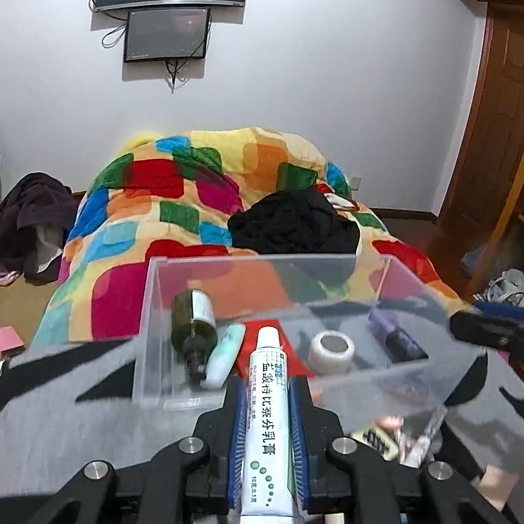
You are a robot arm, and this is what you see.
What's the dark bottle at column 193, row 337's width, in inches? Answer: 1.6
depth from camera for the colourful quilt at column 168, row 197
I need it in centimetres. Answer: 69.7
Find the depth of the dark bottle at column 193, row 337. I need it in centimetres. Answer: 25.0
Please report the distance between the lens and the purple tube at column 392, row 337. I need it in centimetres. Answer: 29.6
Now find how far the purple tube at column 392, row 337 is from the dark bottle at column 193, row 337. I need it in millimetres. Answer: 190
